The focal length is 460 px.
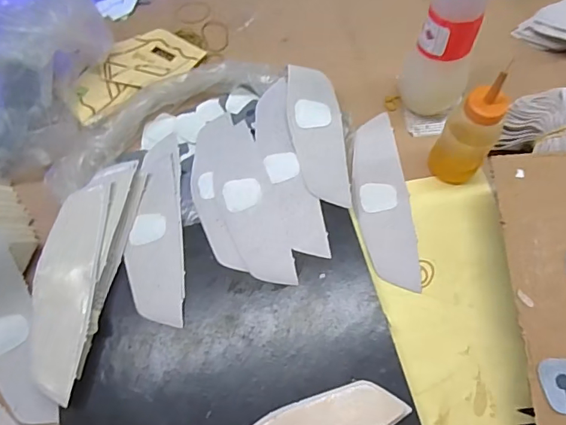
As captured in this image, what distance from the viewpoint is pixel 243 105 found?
54.0 cm

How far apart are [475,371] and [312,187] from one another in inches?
8.91

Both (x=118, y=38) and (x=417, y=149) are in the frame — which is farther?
(x=118, y=38)

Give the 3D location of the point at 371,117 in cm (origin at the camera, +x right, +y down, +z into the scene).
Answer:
(10.2, -11.0, 52.8)

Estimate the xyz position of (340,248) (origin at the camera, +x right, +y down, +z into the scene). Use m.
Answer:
(0.056, 0.035, 0.443)

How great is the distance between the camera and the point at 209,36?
59.8 cm

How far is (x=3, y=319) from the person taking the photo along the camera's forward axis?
1.434 feet

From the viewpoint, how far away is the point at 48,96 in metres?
0.53

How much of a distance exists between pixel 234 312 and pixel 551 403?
264 millimetres

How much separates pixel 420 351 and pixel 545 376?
10.2cm

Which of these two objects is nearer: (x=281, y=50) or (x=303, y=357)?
(x=303, y=357)

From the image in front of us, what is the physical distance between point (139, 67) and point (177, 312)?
322 millimetres

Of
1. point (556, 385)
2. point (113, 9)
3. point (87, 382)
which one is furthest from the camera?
point (113, 9)

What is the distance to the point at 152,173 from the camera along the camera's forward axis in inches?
19.60

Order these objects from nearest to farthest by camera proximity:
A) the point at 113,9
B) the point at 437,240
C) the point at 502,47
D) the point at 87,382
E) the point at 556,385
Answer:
the point at 556,385, the point at 87,382, the point at 437,240, the point at 502,47, the point at 113,9

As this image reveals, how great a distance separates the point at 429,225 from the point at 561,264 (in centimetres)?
12.4

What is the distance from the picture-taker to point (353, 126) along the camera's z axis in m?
0.52

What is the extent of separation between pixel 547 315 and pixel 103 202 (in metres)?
0.40

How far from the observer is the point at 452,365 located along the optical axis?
0.41 m

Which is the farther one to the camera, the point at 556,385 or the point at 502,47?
the point at 502,47

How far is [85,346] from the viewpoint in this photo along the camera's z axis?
1.317 feet

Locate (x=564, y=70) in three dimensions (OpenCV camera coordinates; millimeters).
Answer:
(335, -169, 543)

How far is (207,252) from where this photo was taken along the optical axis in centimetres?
44.7
